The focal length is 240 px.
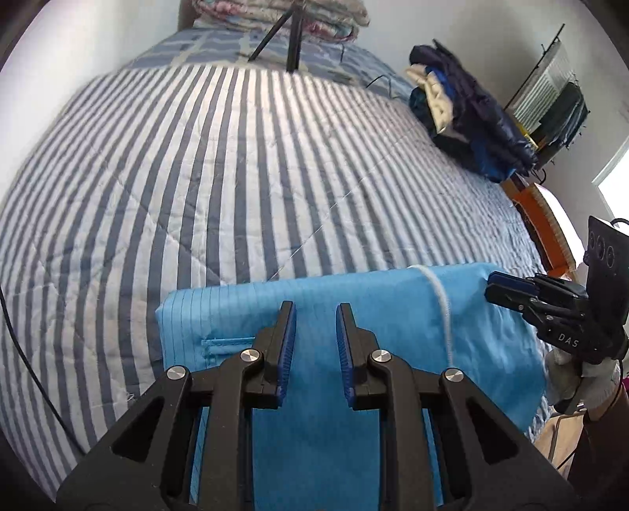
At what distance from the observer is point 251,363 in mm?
72

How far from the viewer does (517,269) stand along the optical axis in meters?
0.327

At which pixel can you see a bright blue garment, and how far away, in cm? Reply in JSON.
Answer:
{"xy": [393, 314], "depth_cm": 15.3}

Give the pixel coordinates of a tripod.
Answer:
[295, 36]

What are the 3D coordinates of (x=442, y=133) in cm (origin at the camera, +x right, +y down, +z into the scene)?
(25.9, -23.4, 40.1)

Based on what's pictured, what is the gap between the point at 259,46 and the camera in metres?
0.418

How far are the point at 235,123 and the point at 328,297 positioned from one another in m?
0.231

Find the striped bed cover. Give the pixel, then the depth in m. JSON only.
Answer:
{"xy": [196, 177], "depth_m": 0.194}

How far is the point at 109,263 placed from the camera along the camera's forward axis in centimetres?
13.0

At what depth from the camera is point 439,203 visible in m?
0.318

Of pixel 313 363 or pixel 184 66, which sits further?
pixel 184 66

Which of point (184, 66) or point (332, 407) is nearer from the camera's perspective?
point (332, 407)

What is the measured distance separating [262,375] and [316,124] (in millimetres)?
323

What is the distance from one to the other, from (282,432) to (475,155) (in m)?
0.539

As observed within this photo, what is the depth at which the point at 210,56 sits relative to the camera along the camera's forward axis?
375mm

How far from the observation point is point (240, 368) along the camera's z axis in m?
0.070

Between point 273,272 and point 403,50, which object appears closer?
point 273,272

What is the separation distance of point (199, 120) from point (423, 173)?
330mm

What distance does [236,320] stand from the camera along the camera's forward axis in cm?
12.5

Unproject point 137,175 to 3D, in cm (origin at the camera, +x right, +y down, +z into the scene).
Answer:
(-15.9, -6.8, 17.3)

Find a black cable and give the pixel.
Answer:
(23, 353)
